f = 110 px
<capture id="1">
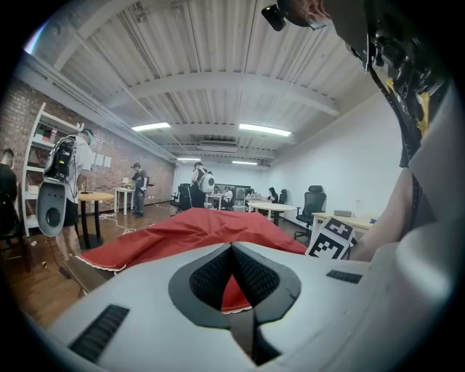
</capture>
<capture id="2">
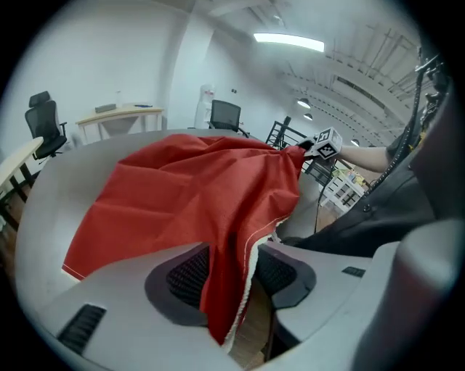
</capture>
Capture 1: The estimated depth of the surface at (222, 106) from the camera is 2.3 m.
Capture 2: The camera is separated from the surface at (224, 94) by 2.4 m.
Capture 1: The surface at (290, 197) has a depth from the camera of 3.5 m.
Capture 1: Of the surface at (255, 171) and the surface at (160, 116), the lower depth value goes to the surface at (160, 116).
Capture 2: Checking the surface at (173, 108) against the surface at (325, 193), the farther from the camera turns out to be the surface at (325, 193).
